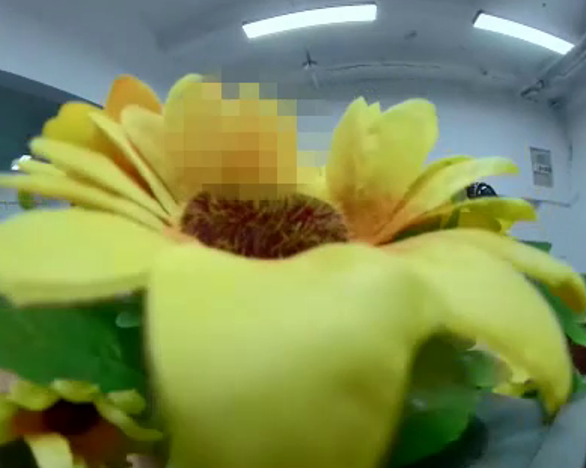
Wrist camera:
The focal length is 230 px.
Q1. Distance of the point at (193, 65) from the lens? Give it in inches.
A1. 103.8 inches

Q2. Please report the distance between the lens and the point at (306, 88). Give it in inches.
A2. 119.8 inches

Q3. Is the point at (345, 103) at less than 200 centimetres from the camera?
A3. no

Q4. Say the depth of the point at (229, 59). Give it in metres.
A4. 2.644 metres

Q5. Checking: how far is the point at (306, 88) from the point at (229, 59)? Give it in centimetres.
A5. 110.9 centimetres

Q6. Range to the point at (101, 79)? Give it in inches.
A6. 57.4 inches

